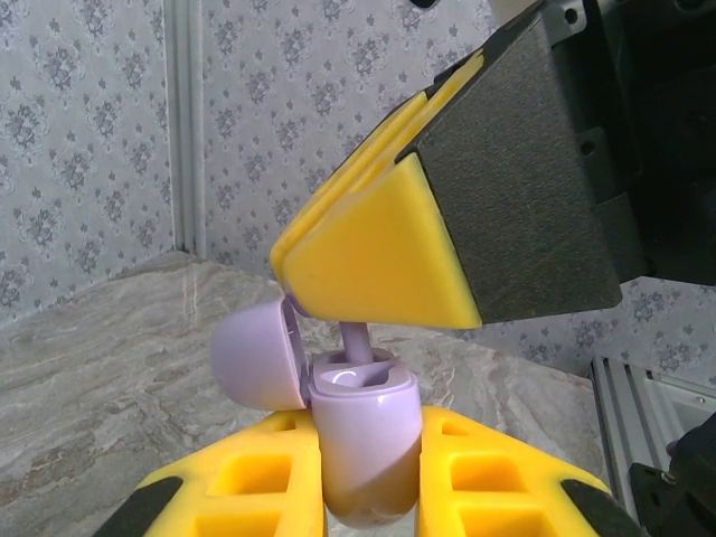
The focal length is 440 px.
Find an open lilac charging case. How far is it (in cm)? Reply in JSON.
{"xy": [364, 431], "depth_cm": 7.3}
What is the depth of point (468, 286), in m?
0.08
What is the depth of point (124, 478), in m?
0.38
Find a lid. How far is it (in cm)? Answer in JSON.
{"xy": [255, 358], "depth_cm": 7.5}
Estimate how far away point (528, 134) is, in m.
0.08
